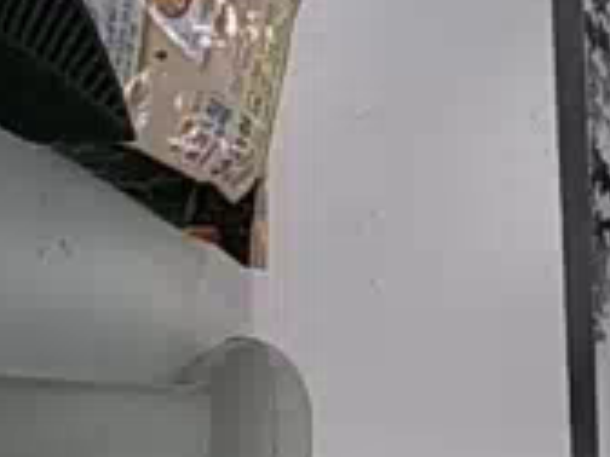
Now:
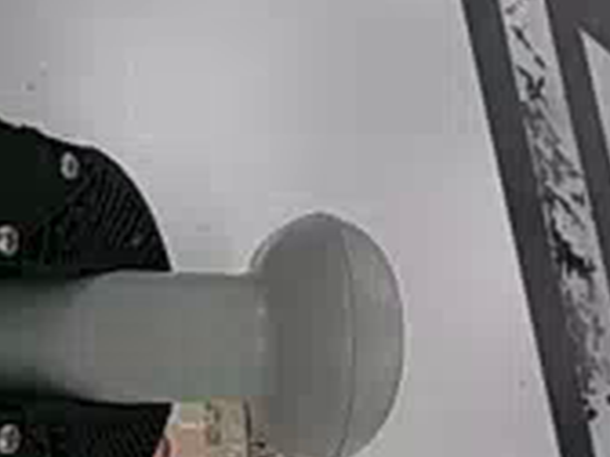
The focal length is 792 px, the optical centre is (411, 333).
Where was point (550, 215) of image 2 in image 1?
[593, 133]
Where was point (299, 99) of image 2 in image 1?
out of view
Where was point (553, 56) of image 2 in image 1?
out of view
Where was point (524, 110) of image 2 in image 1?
[586, 21]
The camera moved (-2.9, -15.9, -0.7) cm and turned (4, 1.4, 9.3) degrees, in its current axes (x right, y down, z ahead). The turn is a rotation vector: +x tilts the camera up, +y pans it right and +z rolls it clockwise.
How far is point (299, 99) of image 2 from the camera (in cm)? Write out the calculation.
Same point in image 1: out of view, so can't triangulate
Depth by eye ≈ 45.5 cm
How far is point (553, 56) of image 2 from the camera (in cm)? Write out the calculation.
Same point in image 1: out of view, so can't triangulate
Depth by eye ≈ 297.0 cm
